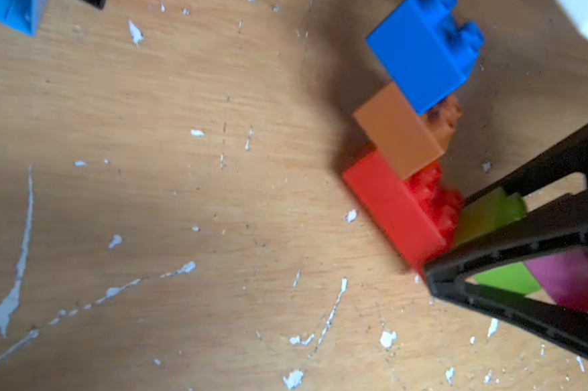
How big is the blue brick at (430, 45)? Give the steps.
Physical size ≈ 3.2 cm
Opposite edges: (400, 4), (460, 86)
Size in pixels = √((460 - 400)² + (86 - 4)²) = 102 px
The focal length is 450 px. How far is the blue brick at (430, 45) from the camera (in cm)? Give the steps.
Depth = focal length · physical size / size in pixels = 450 · 3.2 / 102 = 14.1 cm
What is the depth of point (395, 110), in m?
0.16
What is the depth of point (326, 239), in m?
0.19
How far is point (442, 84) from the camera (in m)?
0.15
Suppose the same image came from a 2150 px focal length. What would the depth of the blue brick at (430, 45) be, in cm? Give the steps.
Depth = focal length · physical size / size in pixels = 2150 · 3.2 / 102 = 67.5 cm
